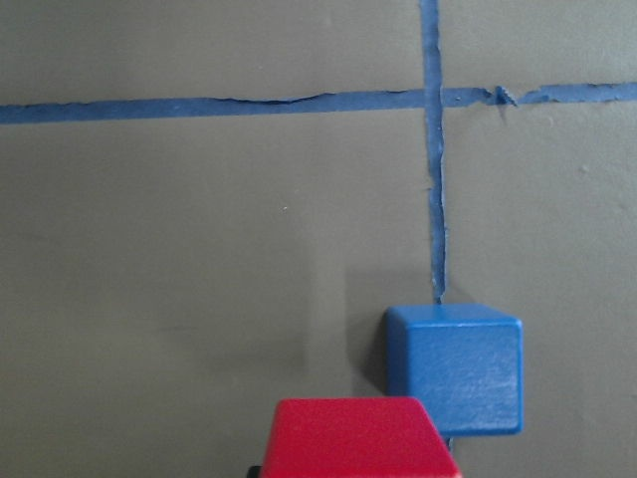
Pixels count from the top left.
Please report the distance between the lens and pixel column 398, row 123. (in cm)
24.4 centimeters
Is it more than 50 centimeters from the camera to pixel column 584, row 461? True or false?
false
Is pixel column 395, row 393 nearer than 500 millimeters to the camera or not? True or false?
true
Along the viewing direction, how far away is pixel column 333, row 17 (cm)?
24.3 centimeters
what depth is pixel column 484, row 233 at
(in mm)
247 millimeters
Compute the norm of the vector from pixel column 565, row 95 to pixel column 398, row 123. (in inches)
3.6 inches
